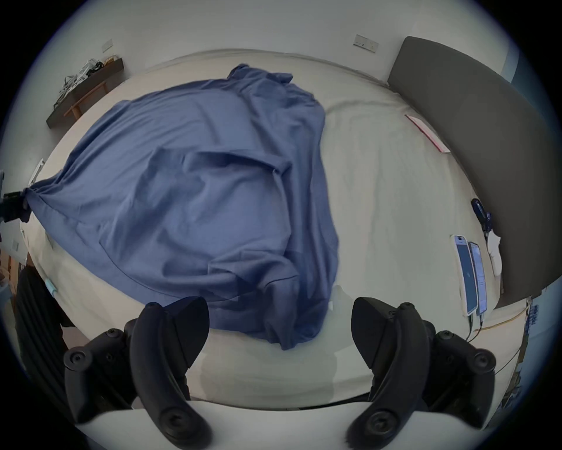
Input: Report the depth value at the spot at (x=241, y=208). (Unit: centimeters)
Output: Roughly 17.1 centimeters.
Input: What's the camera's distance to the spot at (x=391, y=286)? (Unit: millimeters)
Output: The spot at (x=391, y=286) sits about 154 millimeters away.
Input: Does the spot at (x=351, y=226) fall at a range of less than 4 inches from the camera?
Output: no
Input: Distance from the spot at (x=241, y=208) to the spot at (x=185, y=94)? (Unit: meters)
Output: My estimate is 0.396 meters.
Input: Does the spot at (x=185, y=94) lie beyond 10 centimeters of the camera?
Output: yes
